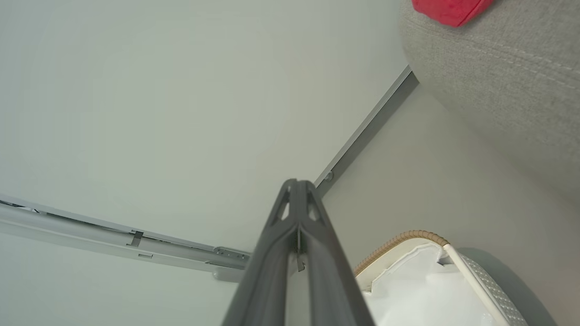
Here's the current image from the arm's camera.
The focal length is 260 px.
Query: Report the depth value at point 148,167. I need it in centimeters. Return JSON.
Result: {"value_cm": 68.2}
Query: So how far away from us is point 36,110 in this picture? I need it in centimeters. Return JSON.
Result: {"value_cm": 54.3}
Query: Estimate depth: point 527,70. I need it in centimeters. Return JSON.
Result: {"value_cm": 16.9}
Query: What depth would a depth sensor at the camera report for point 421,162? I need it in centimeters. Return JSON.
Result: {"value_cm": 59.6}
